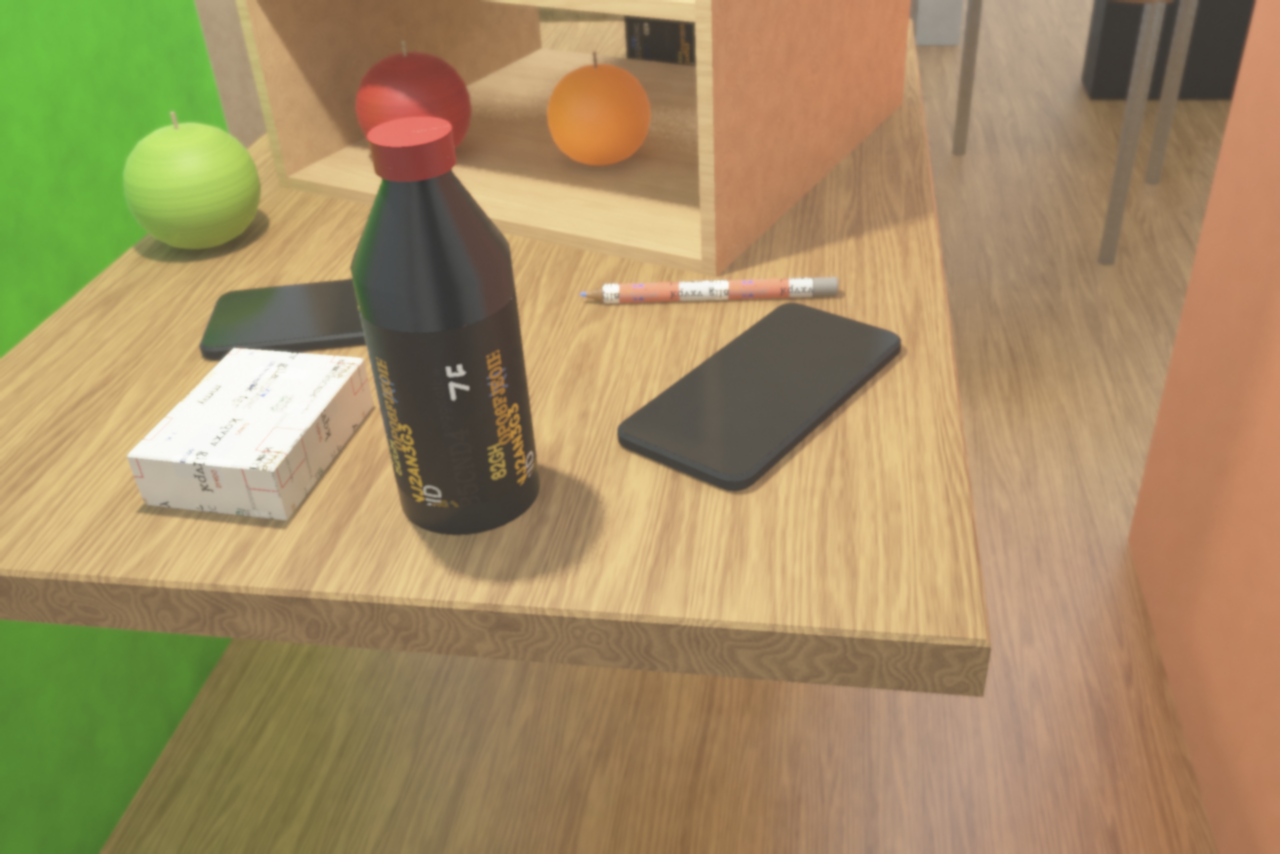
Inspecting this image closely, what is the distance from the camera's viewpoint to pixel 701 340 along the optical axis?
1.986 feet

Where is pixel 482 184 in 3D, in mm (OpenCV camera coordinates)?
(-105, -162, 773)

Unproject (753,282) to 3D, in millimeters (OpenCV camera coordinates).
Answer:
(62, -79, 634)

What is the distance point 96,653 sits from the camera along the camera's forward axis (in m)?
1.074

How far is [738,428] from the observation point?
0.522 metres

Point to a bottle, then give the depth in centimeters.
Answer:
[443, 338], 43.0 centimeters

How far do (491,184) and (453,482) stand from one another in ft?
1.173

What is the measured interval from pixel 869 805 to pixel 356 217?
0.718m

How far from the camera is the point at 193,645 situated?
1.241 metres

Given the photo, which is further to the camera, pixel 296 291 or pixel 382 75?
pixel 382 75

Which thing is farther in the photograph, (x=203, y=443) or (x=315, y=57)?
(x=315, y=57)

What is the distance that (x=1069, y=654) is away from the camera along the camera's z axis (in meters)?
1.236

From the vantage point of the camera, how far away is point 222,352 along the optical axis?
61.0 centimetres

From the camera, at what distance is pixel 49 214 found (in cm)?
98.2

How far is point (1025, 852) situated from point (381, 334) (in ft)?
2.821

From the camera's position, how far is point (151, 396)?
1.929 feet

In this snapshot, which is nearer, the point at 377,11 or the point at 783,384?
the point at 783,384

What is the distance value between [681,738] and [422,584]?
0.765 m

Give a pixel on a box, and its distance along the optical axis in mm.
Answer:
[253,434], 504 mm
